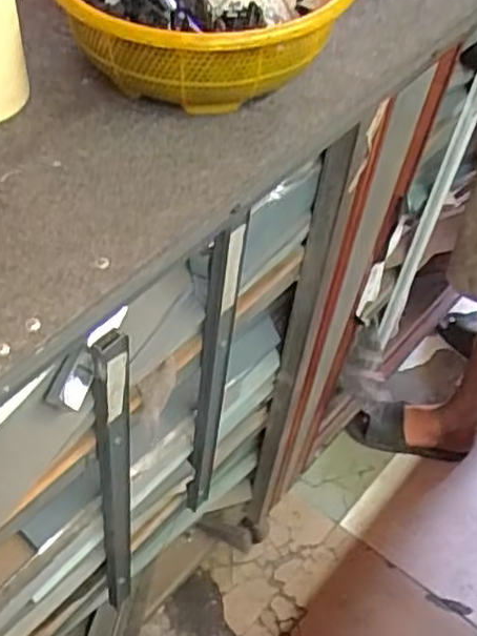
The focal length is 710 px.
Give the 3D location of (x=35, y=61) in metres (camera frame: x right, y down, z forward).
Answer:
(-0.166, -0.203, 0.603)

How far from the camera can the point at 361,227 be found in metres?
0.852

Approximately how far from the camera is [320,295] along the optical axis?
34.80 inches

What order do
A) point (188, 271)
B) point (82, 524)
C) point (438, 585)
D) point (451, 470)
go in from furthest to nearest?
point (451, 470)
point (438, 585)
point (82, 524)
point (188, 271)

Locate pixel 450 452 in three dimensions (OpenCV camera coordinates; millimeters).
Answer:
(444, 289, 1515)

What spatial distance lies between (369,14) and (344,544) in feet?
3.375

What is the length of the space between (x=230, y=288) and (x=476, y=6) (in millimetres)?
336

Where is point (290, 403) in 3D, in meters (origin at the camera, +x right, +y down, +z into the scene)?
(0.074, 0.126, 1.033)

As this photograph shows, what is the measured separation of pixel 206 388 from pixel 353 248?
243mm

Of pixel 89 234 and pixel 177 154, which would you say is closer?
pixel 89 234

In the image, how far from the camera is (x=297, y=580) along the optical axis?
134.5 centimetres

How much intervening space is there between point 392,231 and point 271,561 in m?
0.741

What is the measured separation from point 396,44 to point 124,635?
0.917 m

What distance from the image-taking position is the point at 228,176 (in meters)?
0.523

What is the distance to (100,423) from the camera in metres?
0.647

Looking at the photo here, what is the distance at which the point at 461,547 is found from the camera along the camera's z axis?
1.409 metres

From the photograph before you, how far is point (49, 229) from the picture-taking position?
0.479m

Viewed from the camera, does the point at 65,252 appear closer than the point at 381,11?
Yes

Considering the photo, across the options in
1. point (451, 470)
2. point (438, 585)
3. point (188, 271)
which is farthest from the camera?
point (451, 470)

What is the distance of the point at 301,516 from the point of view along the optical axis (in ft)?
4.728

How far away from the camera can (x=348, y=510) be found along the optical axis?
4.776 feet

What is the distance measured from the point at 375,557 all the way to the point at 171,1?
1.162 m

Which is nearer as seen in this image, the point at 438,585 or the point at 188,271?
the point at 188,271
